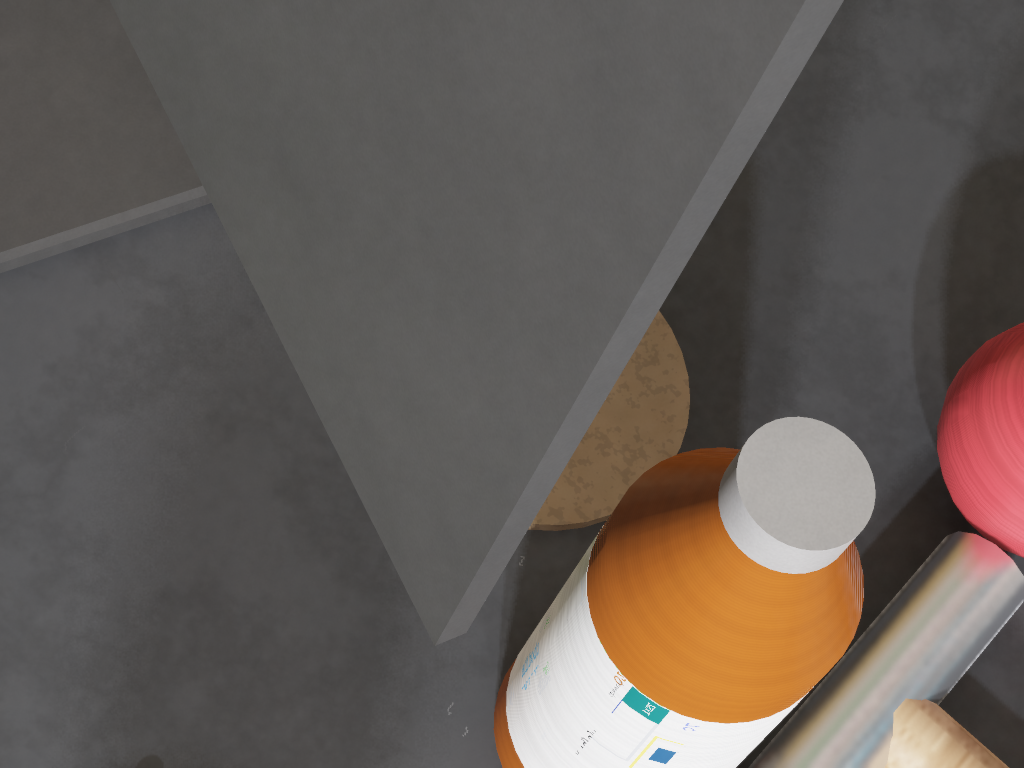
Give the 3D distance separating the spot at pixel x=139, y=690 and the bottle @ x=697, y=609.
Answer: 16.9 cm
How far away does the bottle @ x=697, y=609 sit from the point where this was shot?
Answer: 57.9 cm
Where along the depth axis is the spot at pixel x=225, y=239, counting from the camera?
Answer: 74.0 cm
